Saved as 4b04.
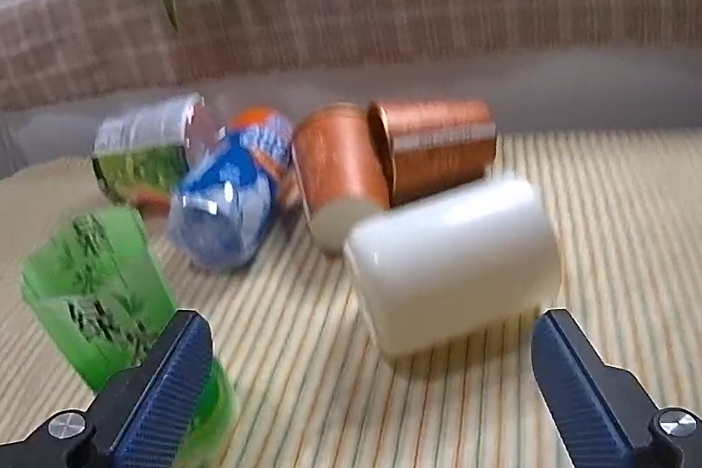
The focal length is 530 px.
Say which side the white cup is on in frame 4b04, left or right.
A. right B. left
A
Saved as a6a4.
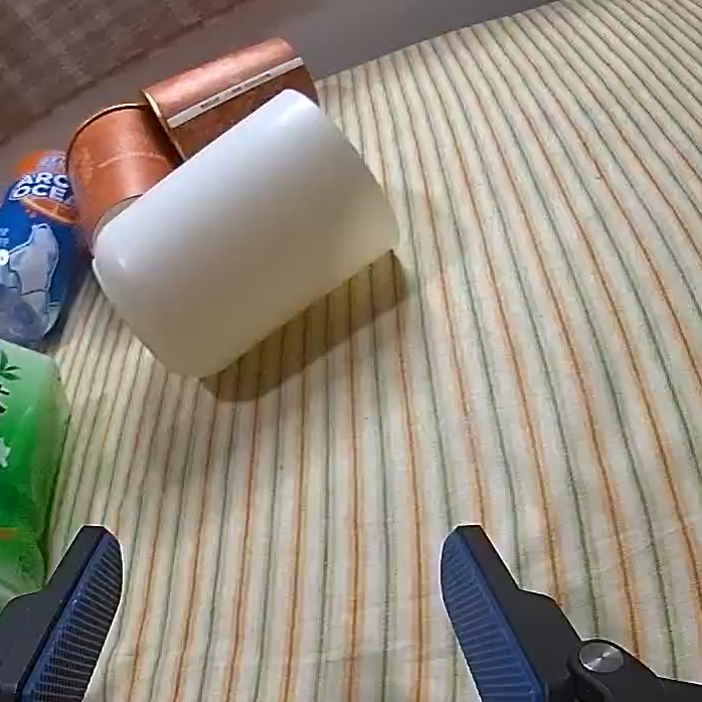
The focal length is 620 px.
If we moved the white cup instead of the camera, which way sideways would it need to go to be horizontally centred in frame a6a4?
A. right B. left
A
